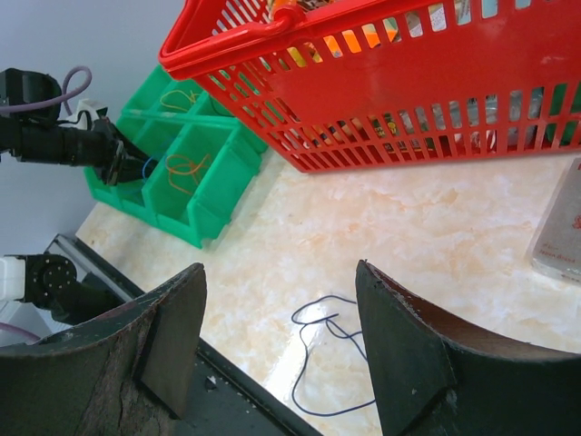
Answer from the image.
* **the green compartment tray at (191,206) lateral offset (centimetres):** 13 left
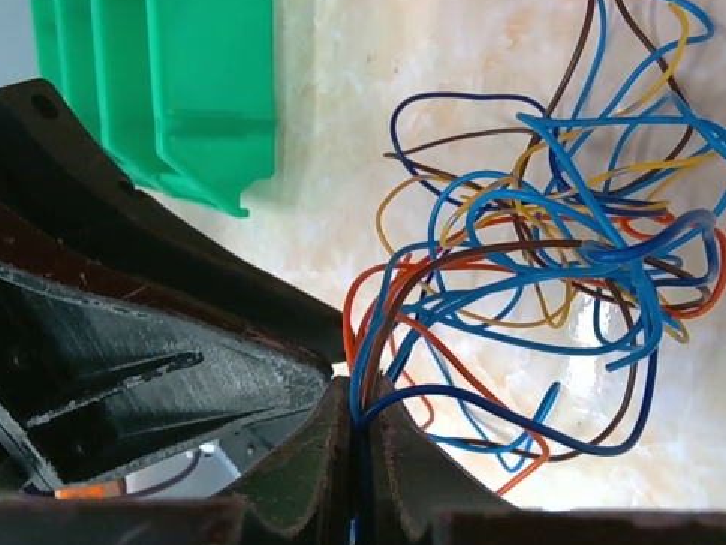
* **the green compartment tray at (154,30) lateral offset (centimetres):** 12 left
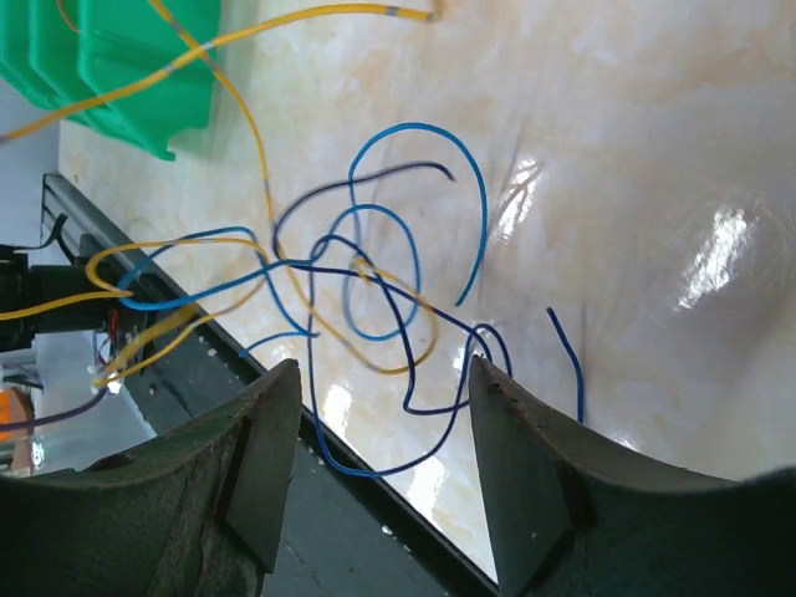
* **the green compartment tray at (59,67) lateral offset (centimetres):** 24 left
